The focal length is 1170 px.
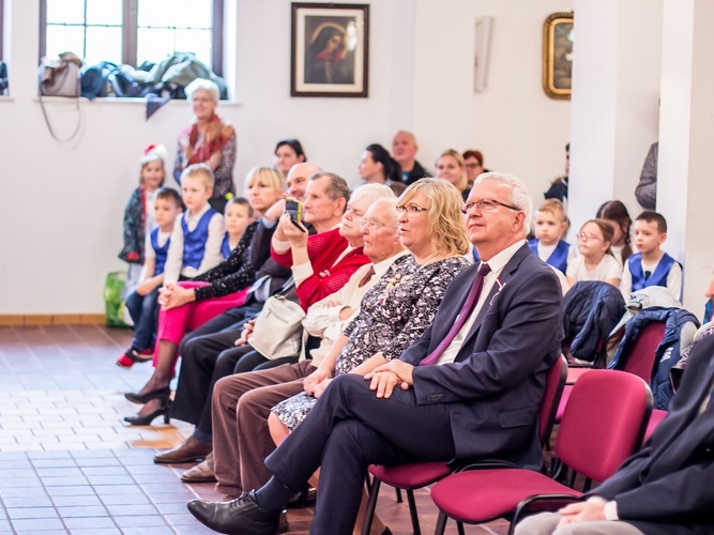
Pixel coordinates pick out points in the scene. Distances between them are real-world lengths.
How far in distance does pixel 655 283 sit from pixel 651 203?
2.77 feet

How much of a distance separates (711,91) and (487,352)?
2771mm

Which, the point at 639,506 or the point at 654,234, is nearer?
the point at 639,506

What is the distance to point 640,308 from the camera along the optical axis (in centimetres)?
475

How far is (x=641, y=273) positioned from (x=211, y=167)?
4431 millimetres

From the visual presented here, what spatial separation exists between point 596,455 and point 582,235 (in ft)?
10.3

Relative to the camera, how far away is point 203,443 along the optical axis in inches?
200

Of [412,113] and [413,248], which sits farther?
[412,113]

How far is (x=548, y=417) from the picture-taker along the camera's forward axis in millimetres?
3361

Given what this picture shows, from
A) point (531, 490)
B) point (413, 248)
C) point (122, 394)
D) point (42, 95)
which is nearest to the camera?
point (531, 490)

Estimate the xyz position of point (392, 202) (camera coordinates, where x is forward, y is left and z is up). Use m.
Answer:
(4.21, -0.13, 0.23)

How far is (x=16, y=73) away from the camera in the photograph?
9447 mm

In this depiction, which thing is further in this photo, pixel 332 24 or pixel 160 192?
pixel 332 24

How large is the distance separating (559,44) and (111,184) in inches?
161

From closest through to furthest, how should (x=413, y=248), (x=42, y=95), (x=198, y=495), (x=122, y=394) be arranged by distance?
(x=413, y=248) < (x=198, y=495) < (x=122, y=394) < (x=42, y=95)

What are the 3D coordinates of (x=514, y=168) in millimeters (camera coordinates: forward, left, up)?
(10398, -1398, 880)

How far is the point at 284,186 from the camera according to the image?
6.51 m

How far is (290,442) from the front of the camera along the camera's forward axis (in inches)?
138

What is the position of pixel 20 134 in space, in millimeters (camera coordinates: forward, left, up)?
(9447, 2713, 1076)

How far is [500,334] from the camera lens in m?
3.35

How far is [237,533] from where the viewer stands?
364 centimetres

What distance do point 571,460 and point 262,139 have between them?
6962 mm

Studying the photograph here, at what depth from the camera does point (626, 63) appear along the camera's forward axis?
6.58 metres
